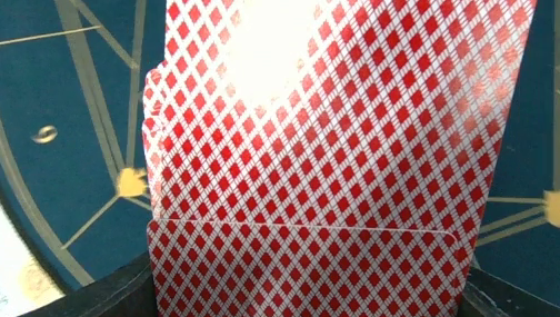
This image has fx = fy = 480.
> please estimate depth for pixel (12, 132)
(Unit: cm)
Roughly 37.1 centimeters
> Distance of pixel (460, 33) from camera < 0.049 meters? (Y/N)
N
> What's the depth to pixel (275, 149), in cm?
Roughly 9.3 centimeters
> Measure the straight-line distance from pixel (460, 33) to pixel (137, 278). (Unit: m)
Roughly 0.080 meters
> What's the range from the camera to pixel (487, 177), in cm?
Roughly 8.8 centimeters
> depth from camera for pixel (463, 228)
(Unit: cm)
Roughly 9.1 centimeters
